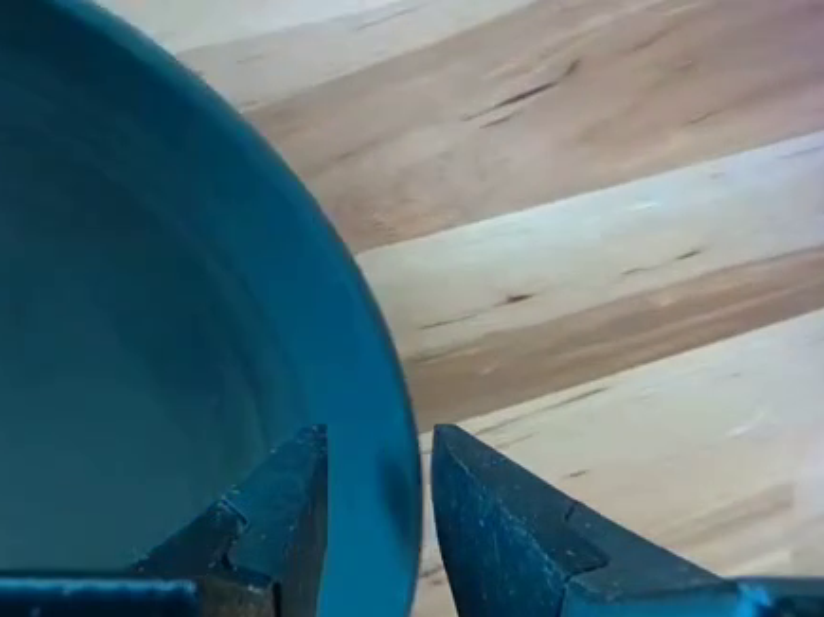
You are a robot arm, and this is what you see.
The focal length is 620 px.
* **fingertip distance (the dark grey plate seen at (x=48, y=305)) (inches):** 2.8
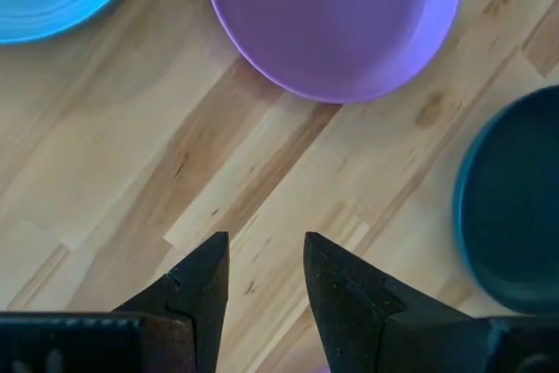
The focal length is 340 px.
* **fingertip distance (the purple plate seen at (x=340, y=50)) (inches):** 8.5
